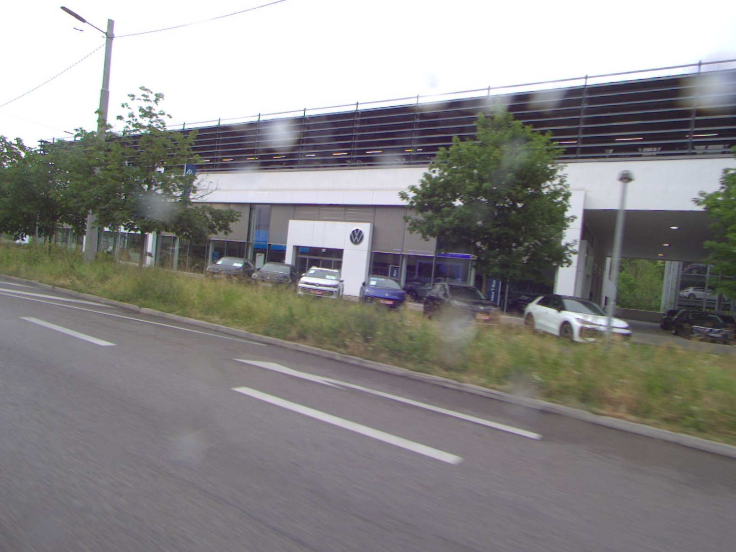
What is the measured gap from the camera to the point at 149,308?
12.6 meters

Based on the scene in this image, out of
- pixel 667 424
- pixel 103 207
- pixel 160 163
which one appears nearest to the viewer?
pixel 667 424

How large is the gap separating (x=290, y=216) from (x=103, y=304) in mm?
21847

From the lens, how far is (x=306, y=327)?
1038cm

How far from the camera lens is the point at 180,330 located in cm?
1025

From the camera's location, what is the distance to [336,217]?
32453 millimetres

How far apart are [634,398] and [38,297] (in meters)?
14.9

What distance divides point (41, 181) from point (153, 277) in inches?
520

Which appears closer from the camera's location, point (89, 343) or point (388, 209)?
point (89, 343)

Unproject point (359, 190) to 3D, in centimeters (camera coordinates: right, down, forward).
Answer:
(-55, -567, 3155)

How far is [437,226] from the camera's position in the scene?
16468 mm

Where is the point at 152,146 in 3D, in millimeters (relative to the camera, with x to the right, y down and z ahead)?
(-7740, -4460, 16470)

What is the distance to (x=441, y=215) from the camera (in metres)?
17.6

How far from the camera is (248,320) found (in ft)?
37.1

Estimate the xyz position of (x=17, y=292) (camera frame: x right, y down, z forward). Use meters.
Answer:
(-10.34, 0.48, 13.48)

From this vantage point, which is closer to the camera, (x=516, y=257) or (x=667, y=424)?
(x=667, y=424)

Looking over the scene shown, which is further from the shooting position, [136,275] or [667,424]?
[136,275]

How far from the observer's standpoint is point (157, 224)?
15.4m

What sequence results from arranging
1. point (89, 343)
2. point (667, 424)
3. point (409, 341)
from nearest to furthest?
point (667, 424) < point (89, 343) < point (409, 341)

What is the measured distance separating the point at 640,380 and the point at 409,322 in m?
4.82

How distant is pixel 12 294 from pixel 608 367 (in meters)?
15.2

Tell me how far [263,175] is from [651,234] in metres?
28.4

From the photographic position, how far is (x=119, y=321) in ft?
34.7
